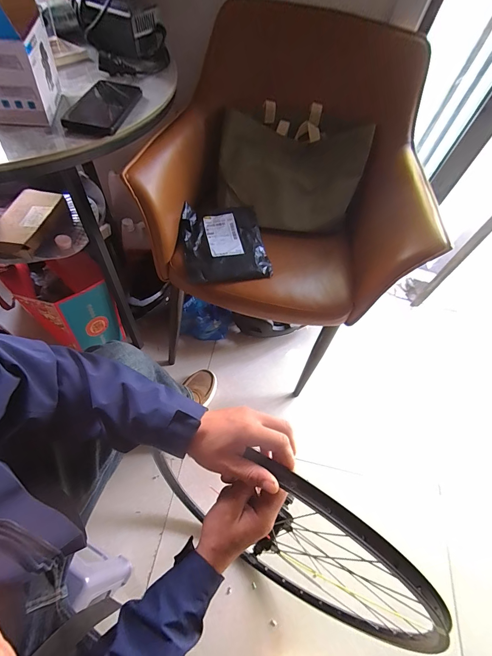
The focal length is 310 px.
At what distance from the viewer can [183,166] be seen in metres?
0.739

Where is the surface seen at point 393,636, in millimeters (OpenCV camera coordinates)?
(253, 535, 500)

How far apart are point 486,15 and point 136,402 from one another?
62.83 inches

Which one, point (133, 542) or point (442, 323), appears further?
point (442, 323)

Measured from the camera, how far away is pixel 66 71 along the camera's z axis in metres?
0.588

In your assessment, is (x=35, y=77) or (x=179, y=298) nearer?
(x=35, y=77)

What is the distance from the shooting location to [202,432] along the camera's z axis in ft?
1.199

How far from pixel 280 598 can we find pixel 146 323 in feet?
2.838

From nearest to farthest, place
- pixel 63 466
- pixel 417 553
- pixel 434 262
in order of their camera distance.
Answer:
1. pixel 63 466
2. pixel 417 553
3. pixel 434 262

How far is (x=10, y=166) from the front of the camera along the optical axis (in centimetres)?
41.1

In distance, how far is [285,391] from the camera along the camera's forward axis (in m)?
1.063

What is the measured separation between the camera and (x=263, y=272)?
0.724 m

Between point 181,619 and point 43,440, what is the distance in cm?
27.6

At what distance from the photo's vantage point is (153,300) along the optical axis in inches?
40.43

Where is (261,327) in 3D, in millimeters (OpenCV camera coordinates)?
(45, 11, 1038)

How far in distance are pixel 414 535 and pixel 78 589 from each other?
0.843 m

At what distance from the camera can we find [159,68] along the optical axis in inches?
25.43

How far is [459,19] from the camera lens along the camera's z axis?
3.892ft

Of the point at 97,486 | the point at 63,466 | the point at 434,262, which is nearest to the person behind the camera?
the point at 63,466

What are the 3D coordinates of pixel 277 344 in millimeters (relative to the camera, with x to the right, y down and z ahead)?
(109, 74, 1171)

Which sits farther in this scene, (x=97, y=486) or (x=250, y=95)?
(x=250, y=95)

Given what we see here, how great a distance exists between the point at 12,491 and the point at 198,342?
2.943ft

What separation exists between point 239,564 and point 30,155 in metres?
0.920
